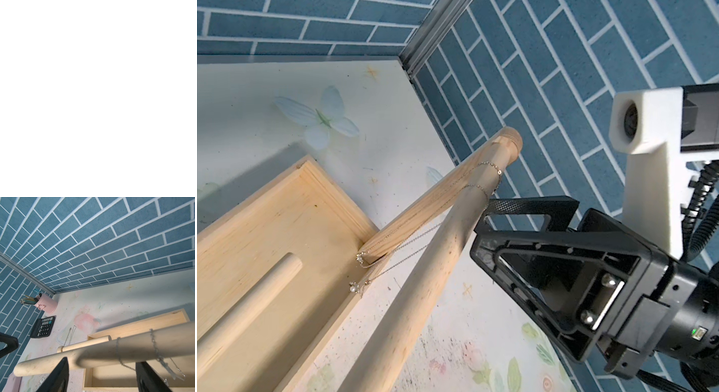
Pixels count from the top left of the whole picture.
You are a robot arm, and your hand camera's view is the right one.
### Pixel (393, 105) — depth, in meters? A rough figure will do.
Looks like 0.57 m.

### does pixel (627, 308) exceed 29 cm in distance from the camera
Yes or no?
no

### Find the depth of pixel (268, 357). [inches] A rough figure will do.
Close to 12 in.

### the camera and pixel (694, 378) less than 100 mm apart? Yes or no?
no

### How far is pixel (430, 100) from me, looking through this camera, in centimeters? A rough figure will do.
I'd estimate 70 cm.

